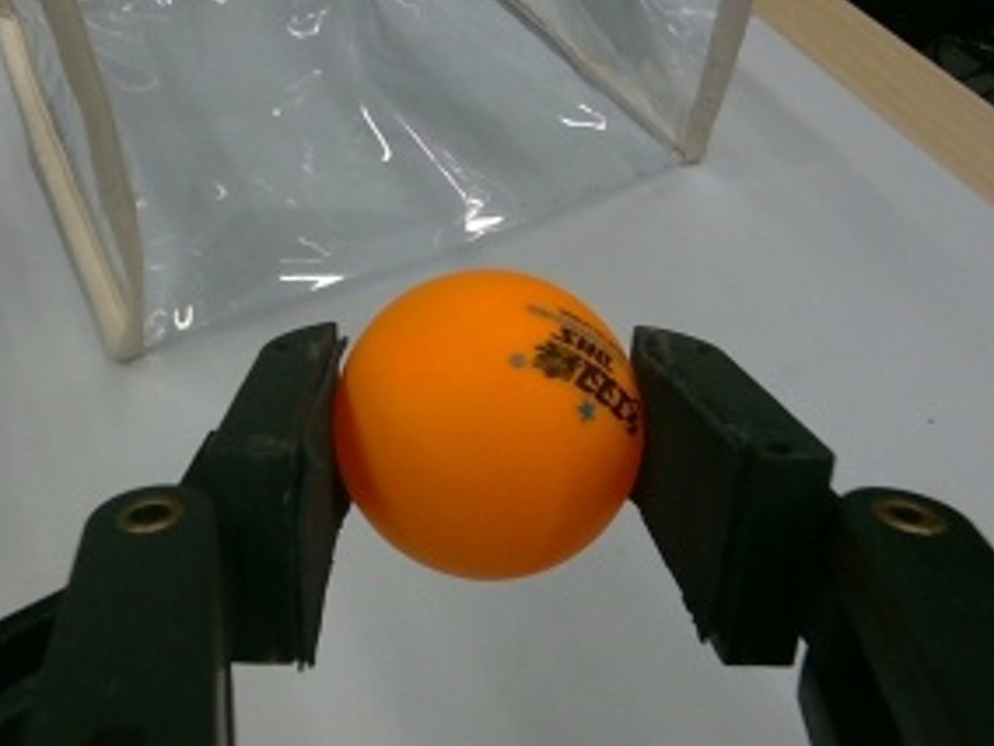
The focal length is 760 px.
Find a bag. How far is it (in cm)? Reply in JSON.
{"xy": [323, 96], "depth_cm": 32.9}
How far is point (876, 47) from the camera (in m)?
0.423
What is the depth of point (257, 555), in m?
0.072
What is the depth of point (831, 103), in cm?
35.5
